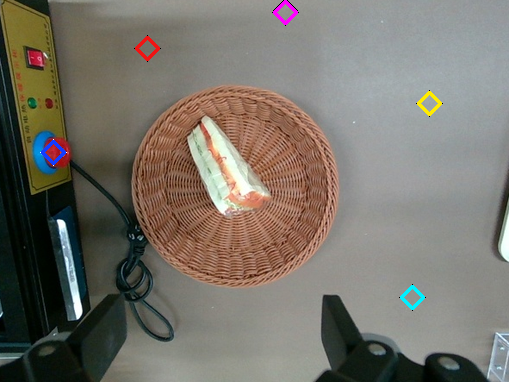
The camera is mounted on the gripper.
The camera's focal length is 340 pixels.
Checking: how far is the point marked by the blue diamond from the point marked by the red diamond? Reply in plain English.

That's roughly 19.4 centimetres.

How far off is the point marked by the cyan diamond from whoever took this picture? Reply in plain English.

That's 56.6 centimetres.

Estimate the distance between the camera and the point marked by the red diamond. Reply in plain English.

I'd estimate 47.7 centimetres.

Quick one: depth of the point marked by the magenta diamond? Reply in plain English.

Around 46.4 centimetres.

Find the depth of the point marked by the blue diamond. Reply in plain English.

The point marked by the blue diamond sits about 43.2 centimetres away.

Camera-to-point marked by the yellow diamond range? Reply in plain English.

Looks like 49.0 centimetres.

